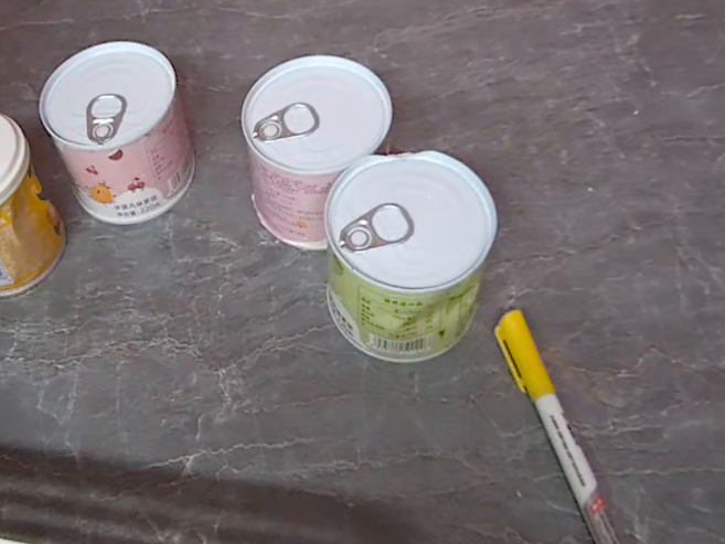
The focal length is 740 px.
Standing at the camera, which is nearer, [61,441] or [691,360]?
[61,441]

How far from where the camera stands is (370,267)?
1.082ft

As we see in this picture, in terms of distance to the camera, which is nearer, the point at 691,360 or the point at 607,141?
the point at 691,360

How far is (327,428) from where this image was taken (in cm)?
35.3

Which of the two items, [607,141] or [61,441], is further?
[607,141]

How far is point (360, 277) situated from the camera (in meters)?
0.328

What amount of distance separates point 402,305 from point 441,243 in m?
0.031

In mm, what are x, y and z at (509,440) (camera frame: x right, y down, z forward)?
(63, 71, 354)

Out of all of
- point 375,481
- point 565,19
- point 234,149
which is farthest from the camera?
point 565,19

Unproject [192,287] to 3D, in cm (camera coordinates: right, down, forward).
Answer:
(-9.4, 0.7, 39.3)

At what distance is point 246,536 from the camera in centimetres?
32.6

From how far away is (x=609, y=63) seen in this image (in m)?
0.484

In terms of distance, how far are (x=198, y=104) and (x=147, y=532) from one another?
25.4 cm

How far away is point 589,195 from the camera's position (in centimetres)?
43.0

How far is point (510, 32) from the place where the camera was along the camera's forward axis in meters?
0.498

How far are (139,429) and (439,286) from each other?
6.14 inches

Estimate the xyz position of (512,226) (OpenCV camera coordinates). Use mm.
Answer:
(76, -23, 418)

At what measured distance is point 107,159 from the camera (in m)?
0.371

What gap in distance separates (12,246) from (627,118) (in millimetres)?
351

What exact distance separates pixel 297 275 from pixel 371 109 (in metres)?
0.089

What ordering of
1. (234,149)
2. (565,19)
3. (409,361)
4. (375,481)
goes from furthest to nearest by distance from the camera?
(565,19), (234,149), (409,361), (375,481)

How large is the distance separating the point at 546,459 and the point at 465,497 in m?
0.040

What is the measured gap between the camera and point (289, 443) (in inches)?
13.74
